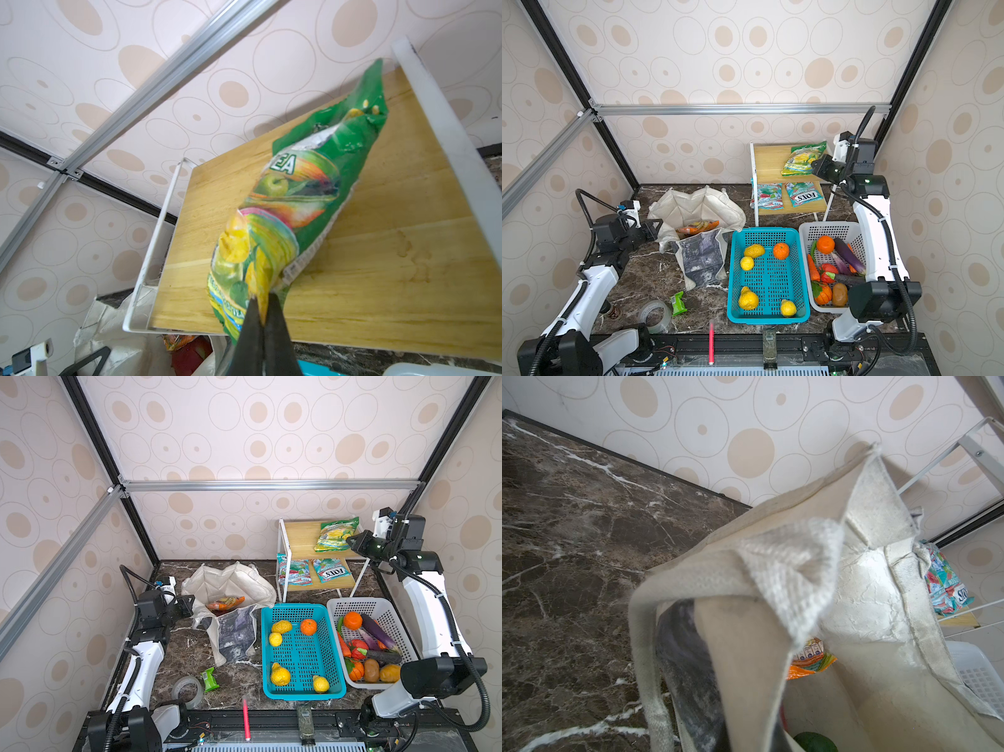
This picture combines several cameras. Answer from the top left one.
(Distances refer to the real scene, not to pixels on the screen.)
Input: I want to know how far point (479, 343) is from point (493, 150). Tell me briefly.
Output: Roughly 481 mm.
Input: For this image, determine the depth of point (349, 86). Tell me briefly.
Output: That's 352 mm.
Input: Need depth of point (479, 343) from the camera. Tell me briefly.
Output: Looks like 87 mm.
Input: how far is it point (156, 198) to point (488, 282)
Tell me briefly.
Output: Just about 936 mm.
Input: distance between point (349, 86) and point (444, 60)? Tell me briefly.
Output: Roughly 131 mm in a straight line.
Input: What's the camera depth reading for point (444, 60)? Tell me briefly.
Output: 289 mm, roughly.
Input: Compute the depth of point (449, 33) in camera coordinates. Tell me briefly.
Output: It's roughly 262 mm from the lens.
